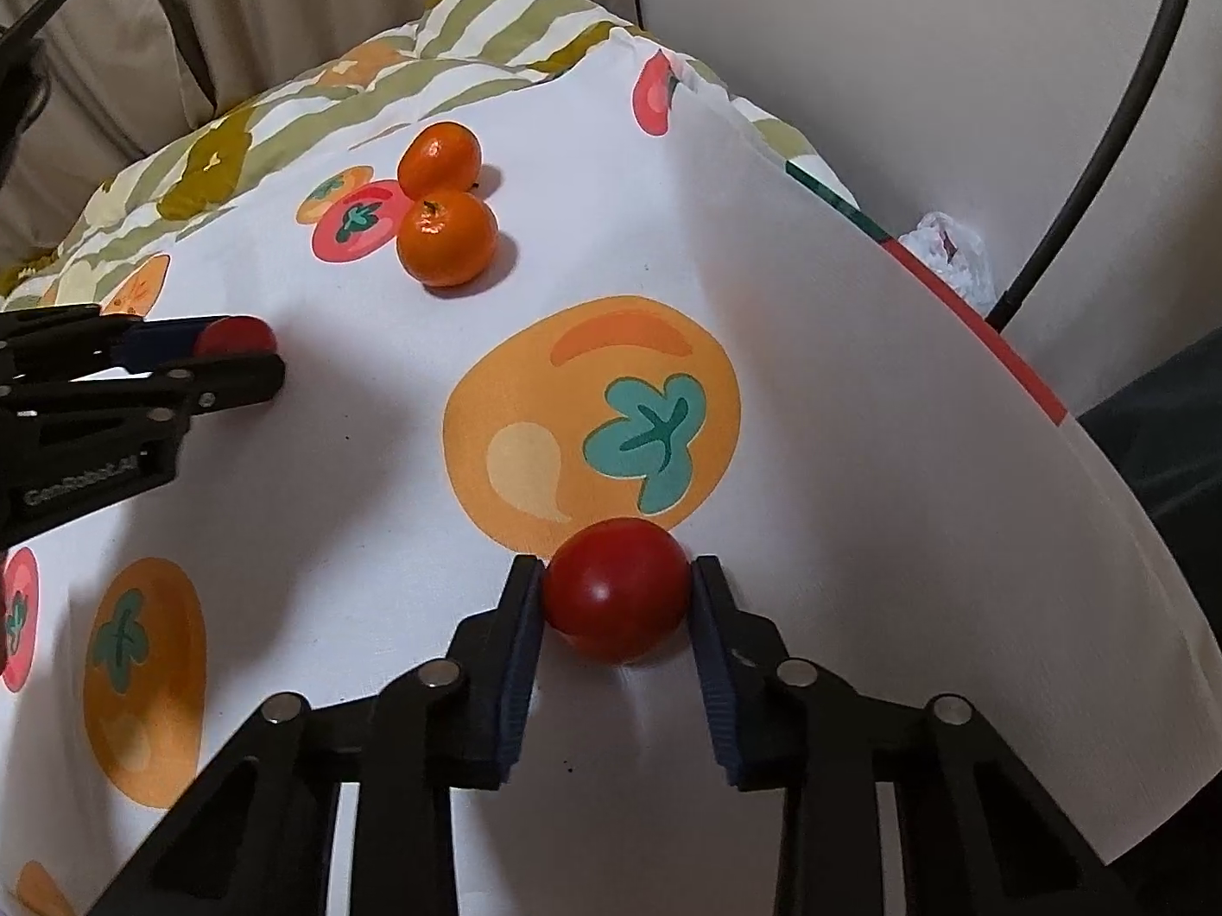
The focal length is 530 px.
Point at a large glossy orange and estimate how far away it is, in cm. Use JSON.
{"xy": [448, 230], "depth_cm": 16.3}
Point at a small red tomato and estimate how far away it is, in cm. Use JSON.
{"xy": [617, 589], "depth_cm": 10.4}
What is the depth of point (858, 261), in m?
0.104
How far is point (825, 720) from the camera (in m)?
0.065
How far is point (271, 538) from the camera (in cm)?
14.4
